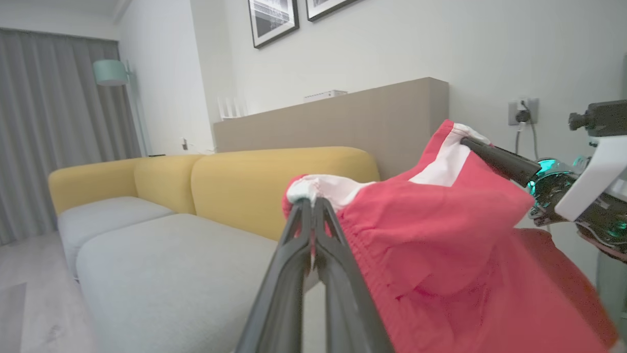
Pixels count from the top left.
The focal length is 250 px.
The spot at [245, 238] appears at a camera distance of 0.99 m.
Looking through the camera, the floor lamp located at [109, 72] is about 2.43 m away.
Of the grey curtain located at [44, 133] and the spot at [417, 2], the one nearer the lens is the spot at [417, 2].
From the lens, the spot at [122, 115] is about 3.00 m away.
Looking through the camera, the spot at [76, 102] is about 2.65 m away.
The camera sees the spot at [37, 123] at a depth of 2.41 m.
